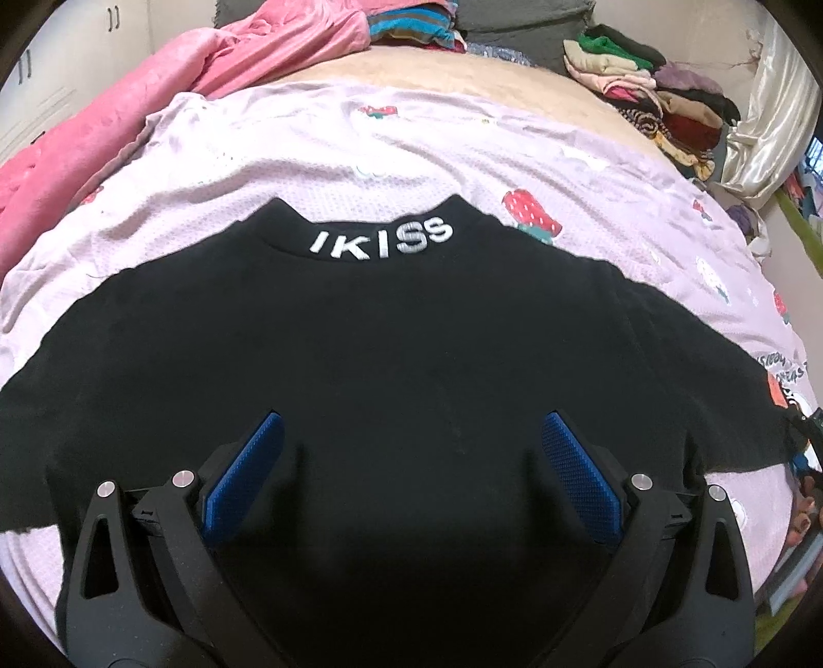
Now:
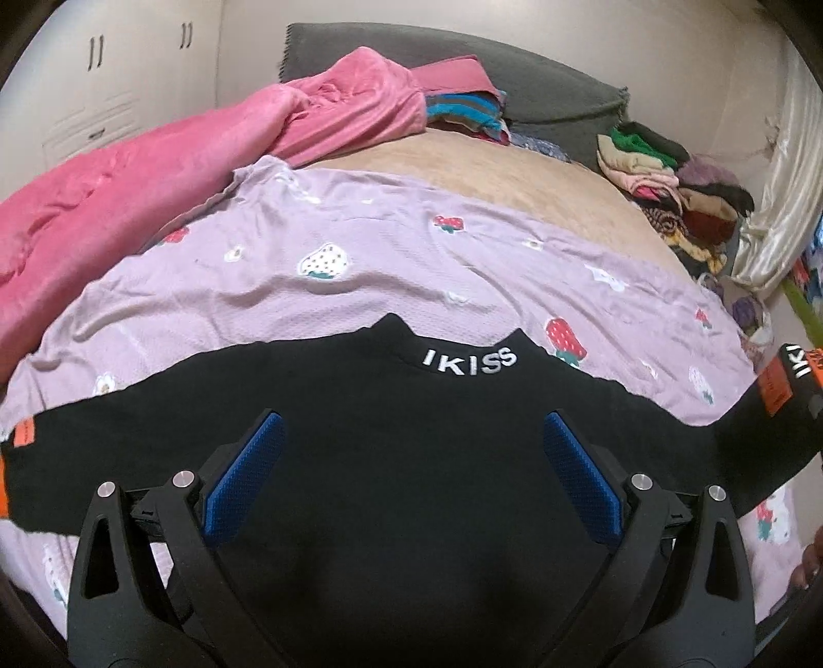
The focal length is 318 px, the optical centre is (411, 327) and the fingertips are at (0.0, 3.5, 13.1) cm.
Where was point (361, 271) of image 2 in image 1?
[248, 162]
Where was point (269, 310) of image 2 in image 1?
[147, 233]
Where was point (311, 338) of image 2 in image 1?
[179, 250]
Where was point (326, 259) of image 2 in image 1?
[219, 166]
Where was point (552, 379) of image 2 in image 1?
[515, 257]
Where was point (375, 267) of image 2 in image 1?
[267, 156]
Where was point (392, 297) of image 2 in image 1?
[287, 185]
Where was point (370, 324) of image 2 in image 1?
[245, 217]
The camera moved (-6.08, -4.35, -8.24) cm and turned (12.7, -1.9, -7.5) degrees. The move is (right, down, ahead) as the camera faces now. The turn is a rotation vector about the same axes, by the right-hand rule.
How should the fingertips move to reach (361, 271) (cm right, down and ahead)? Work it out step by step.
Match in image 1: (248, 162)
Lens distortion: too large to triangulate
Depth by eye ≈ 33.0 cm
Right of the camera ≈ -5.2 cm
Down from the camera ≈ -6.0 cm
Offset = (right, down, depth) - fingertips = (-5.2, -6.0, 33.0) - (0.0, 3.5, 13.1) = (-5.2, -9.5, 19.9) cm
Between the fingers? no
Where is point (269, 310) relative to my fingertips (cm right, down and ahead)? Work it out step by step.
Match in image 1: (147, 233)
Lens distortion: too large to triangulate
Depth by eye ≈ 28.5 cm
Right of the camera ≈ -13.7 cm
Down from the camera ≈ -1.7 cm
Offset = (right, down, depth) - fingertips = (-13.7, -1.7, 28.5) - (0.0, 3.5, 13.1) = (-13.7, -5.2, 15.4) cm
Between the fingers? no
